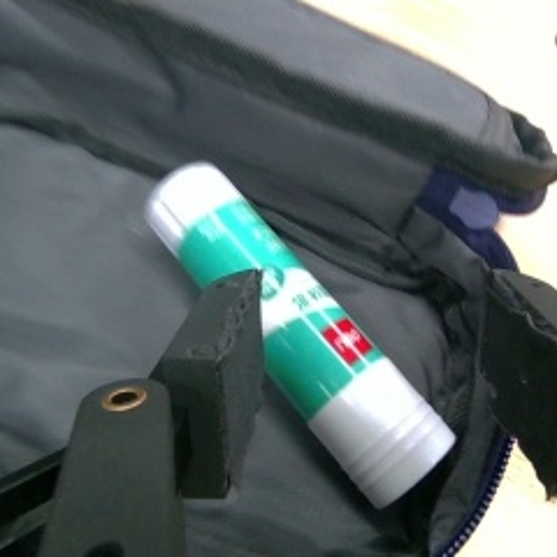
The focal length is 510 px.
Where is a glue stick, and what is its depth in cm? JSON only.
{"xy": [386, 437], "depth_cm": 11.3}
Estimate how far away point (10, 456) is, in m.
0.112
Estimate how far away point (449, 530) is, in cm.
10.9
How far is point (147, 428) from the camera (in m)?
0.061
